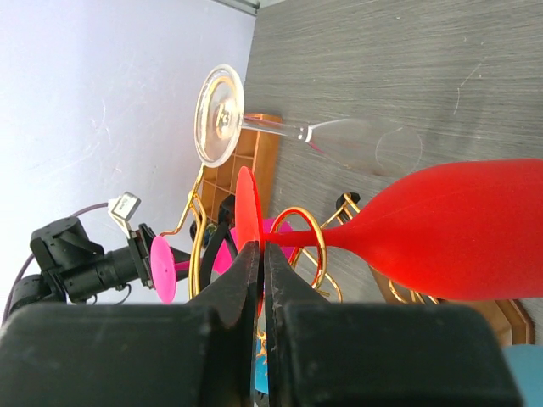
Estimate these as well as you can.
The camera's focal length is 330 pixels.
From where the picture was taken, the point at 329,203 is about 21.3 in away.
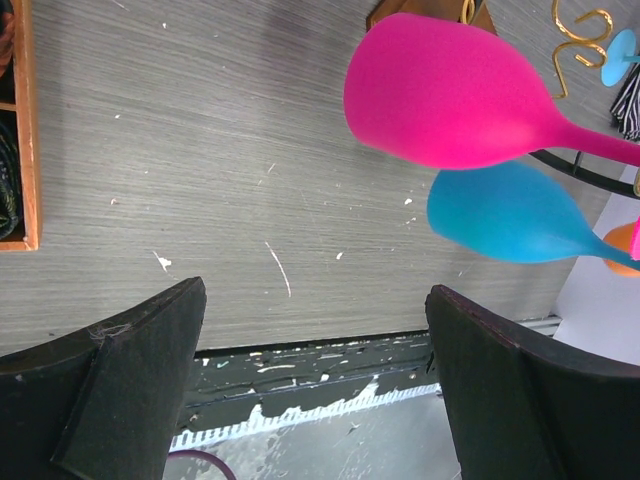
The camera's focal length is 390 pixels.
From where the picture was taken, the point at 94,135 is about 11.1 in away.
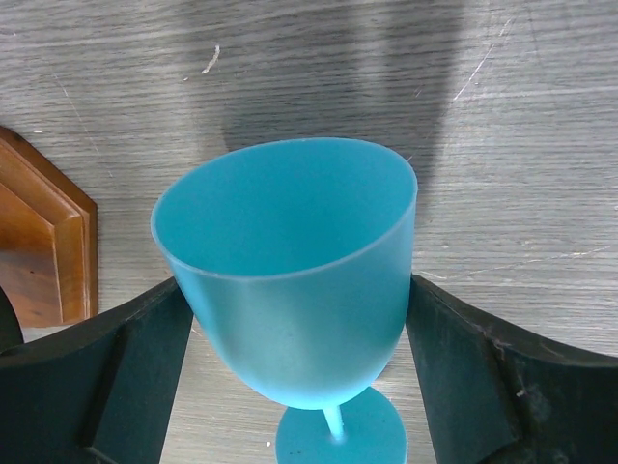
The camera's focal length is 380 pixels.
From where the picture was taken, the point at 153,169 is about 6.5 in away.
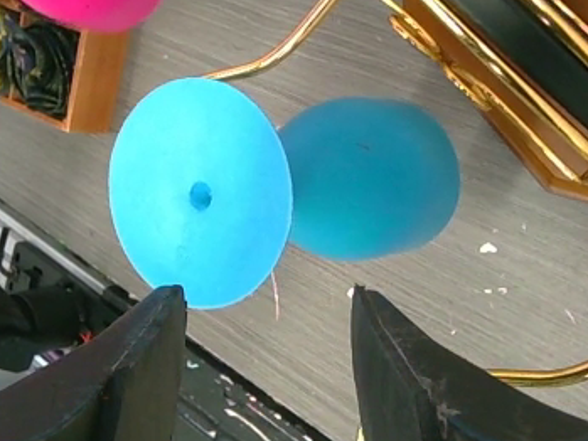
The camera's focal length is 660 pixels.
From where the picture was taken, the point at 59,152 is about 25.7 in away.
